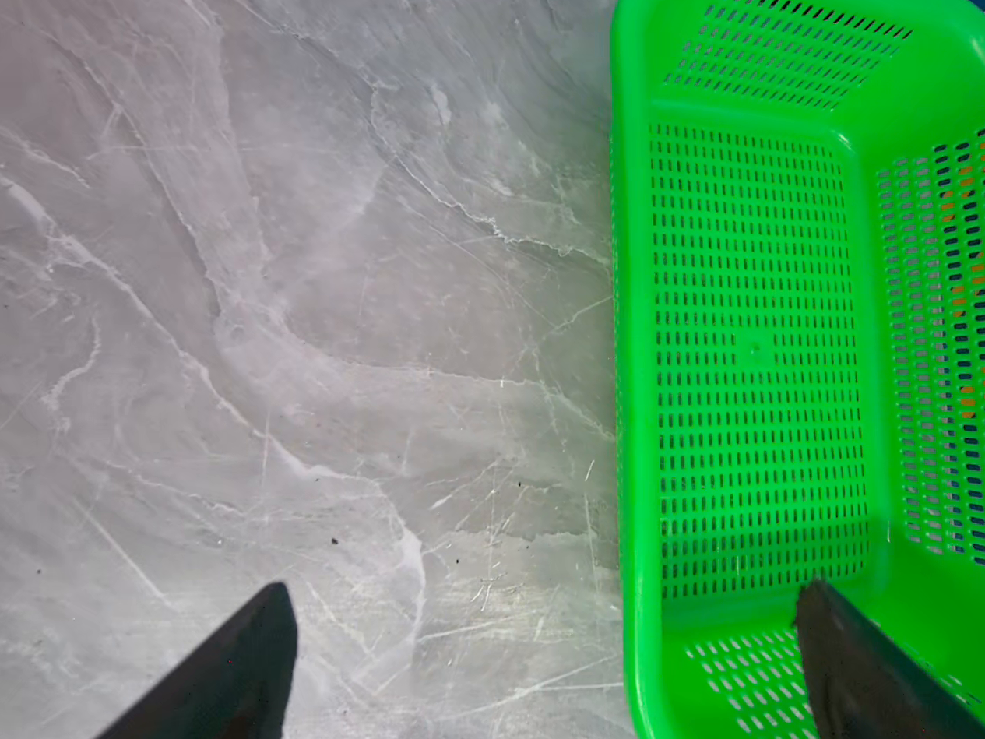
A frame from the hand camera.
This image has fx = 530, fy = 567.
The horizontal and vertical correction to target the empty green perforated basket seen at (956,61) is 10 inches to the right and 3 inches up.
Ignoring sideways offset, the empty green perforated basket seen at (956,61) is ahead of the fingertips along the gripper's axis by 11 inches.
